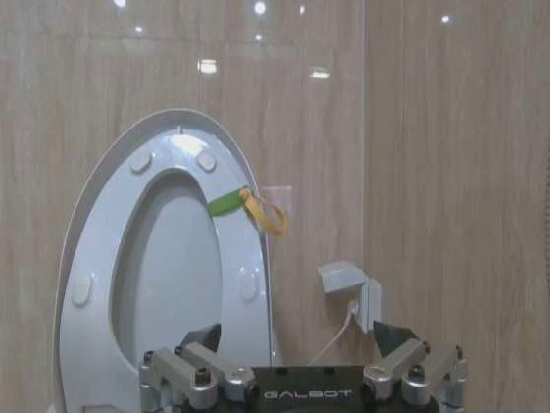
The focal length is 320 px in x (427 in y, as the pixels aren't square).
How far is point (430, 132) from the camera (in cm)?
59.3
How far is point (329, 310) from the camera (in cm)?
96.9
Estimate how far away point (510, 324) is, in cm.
40.9
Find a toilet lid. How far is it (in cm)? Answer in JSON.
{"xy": [156, 270], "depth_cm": 63.3}
